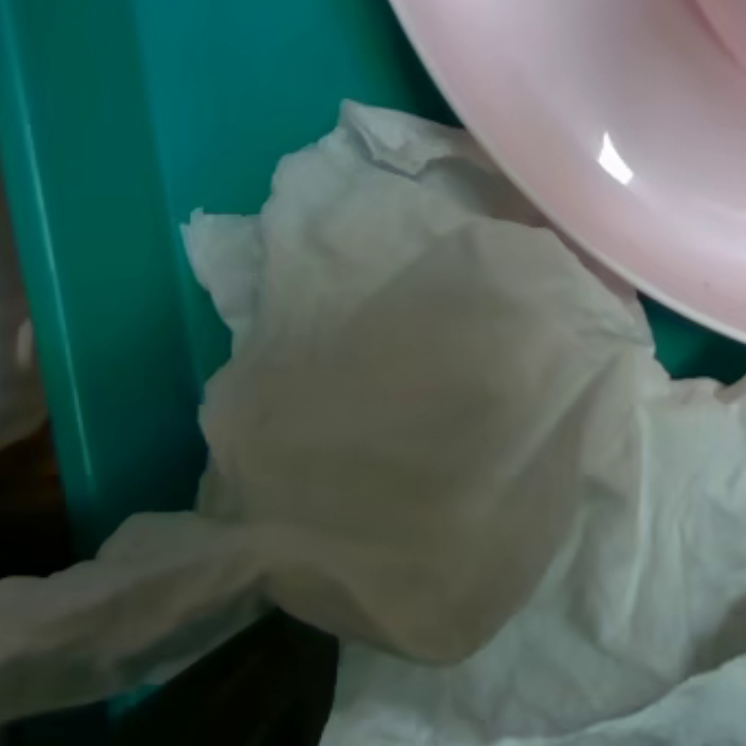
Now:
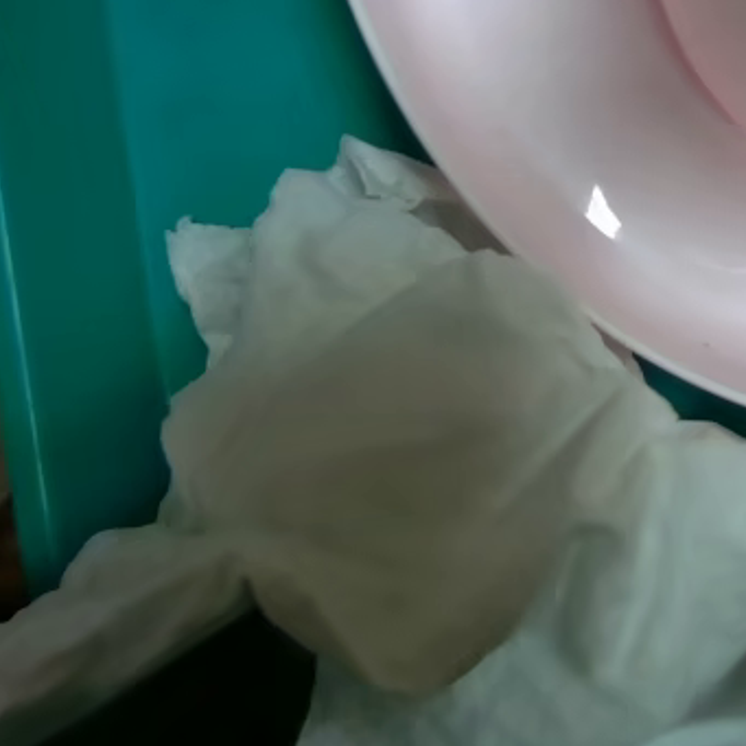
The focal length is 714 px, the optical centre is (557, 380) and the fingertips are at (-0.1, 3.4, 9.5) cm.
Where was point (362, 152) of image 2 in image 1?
[364, 116]
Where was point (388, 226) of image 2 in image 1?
[389, 198]
